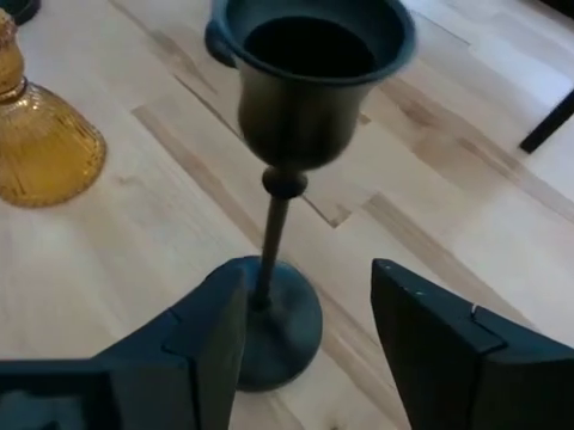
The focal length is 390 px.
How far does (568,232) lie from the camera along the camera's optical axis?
25.4cm

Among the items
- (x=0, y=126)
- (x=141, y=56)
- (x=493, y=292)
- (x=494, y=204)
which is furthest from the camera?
(x=141, y=56)

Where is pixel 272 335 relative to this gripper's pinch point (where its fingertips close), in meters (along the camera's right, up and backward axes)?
(-0.016, -0.038, -0.075)

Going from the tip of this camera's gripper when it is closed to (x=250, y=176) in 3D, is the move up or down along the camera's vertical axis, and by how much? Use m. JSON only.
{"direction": "up", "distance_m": 0.043}

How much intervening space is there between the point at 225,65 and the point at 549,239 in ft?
0.842

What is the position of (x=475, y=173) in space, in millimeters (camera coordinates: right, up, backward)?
(130, 28, -271)

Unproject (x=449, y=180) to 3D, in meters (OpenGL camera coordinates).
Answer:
(0.109, 0.023, -0.265)

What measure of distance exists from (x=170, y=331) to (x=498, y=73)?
1.176 feet

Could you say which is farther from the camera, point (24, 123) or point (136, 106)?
point (136, 106)

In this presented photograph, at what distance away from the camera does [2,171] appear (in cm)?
20.8

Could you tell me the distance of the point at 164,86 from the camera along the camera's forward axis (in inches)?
11.08

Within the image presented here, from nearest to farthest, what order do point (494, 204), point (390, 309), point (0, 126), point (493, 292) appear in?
point (390, 309)
point (0, 126)
point (493, 292)
point (494, 204)

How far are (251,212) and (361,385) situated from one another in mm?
113

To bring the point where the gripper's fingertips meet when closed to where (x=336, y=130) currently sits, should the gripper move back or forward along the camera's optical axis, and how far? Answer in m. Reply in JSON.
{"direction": "back", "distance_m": 0.042}

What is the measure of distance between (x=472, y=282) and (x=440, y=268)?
0.065 ft

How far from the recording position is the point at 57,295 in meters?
0.199

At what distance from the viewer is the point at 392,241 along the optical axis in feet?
0.776

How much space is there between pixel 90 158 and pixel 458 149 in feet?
0.809

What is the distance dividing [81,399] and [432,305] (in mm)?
65

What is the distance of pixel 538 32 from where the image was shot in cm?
36.8

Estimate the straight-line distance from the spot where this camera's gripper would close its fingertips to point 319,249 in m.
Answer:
0.120

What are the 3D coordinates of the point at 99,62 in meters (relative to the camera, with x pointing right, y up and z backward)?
(-0.140, 0.114, -0.286)

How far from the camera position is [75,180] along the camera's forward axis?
0.226 metres

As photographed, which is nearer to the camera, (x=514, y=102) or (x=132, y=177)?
(x=132, y=177)

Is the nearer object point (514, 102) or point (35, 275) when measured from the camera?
point (35, 275)

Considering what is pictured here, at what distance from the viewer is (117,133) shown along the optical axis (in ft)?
0.839

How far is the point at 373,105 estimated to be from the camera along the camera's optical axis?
0.966 feet
